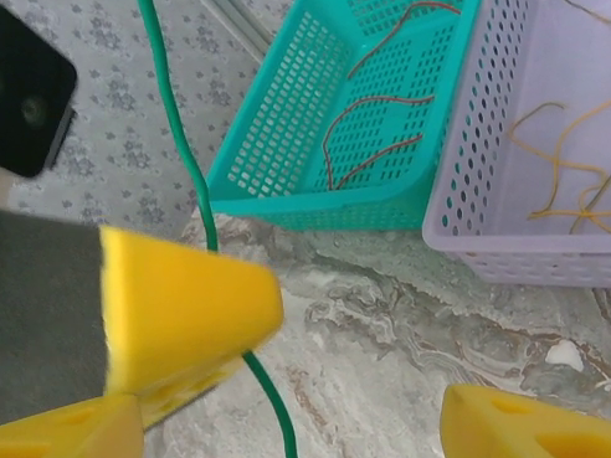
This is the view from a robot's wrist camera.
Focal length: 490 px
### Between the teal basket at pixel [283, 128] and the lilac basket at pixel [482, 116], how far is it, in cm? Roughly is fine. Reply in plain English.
About 24 cm, straight-line.

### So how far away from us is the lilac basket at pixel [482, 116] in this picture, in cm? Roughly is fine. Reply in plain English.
Roughly 38 cm from the viewpoint.

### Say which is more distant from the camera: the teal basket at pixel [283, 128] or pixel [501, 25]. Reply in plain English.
I'd go with the teal basket at pixel [283, 128].

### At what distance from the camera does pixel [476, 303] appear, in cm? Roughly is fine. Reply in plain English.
About 37 cm.

